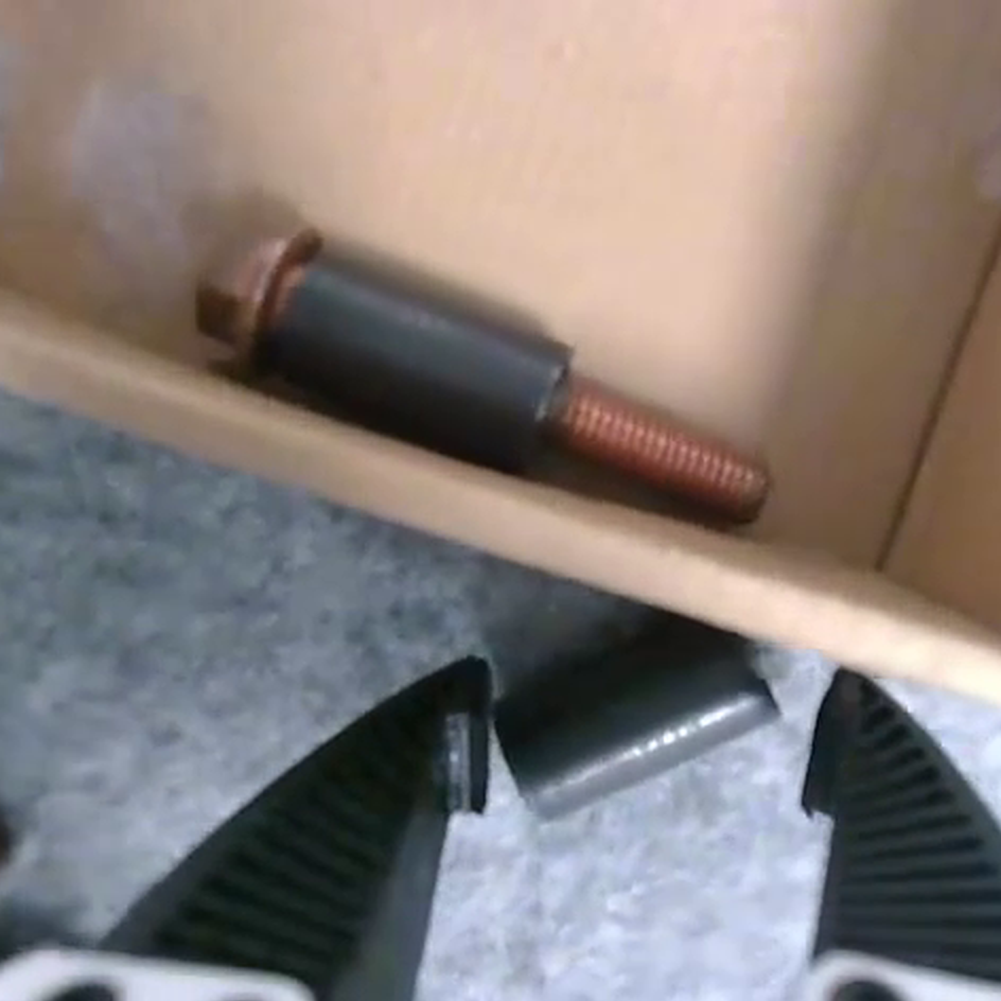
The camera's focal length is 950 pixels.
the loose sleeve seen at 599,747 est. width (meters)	0.02
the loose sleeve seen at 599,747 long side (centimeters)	4
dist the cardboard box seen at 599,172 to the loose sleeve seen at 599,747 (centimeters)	8
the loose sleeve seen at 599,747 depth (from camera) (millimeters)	125
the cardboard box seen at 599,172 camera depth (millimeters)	132
